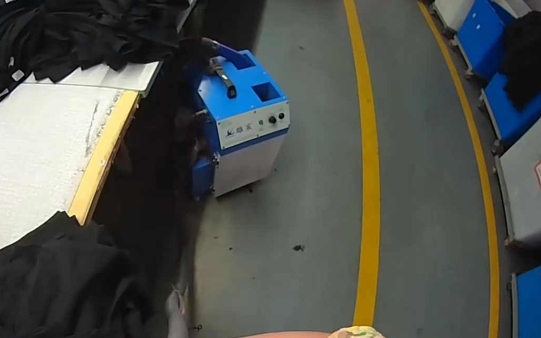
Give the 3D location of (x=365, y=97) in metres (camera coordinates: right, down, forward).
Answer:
(0.639, -0.492, 2.049)

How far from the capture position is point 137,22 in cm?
63.1

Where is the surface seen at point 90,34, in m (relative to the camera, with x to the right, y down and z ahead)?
(-0.382, -0.333, 0.610)

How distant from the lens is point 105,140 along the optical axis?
0.567 metres

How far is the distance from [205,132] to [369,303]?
1022 millimetres

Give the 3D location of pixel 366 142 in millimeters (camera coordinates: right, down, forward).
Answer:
(555, -167, 1796)

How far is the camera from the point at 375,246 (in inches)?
59.51

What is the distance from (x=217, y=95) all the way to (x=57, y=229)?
700mm

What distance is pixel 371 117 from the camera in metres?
1.972

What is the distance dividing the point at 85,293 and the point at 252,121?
30.66 inches

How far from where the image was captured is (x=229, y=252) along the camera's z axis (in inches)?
51.41

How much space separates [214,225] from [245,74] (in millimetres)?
658

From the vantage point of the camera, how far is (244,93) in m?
1.035

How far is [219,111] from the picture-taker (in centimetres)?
99.2

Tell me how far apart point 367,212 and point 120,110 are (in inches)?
51.38

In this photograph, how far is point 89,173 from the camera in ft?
1.728

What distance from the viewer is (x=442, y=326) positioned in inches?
51.45
